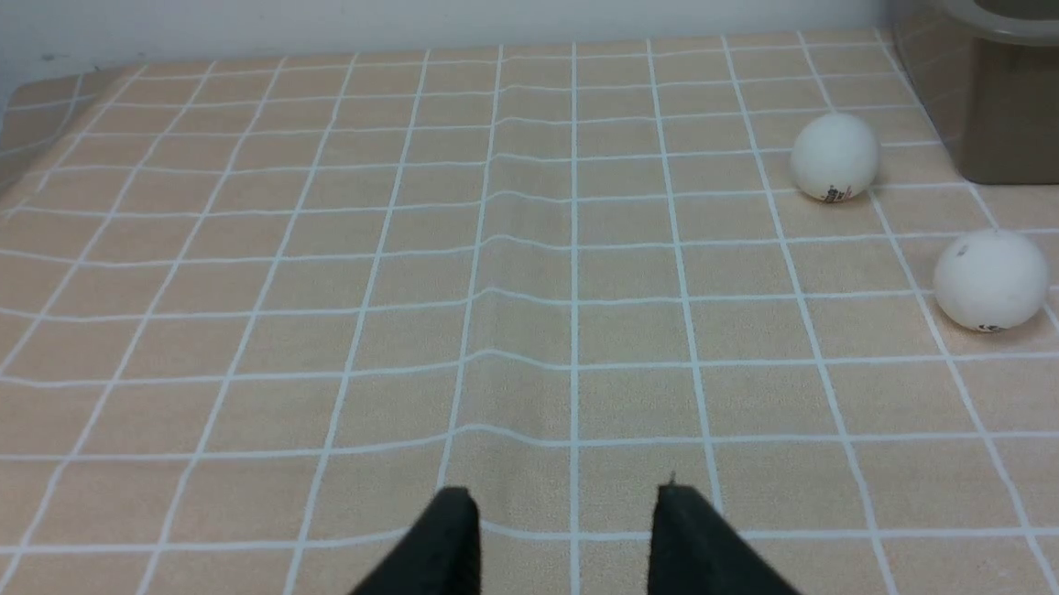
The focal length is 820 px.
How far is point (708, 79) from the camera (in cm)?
50.0
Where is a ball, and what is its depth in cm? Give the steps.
Location: (990, 280)
Edge pixels: (991, 229), (991, 331)
Span in the image = 331 - 229 = 102 px
Real span ~ 3.9 cm
Depth = focal length * real span / span in the image = 820 * 3.9 / 102 = 31.4 cm
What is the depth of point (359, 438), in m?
0.31
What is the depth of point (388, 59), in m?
0.54
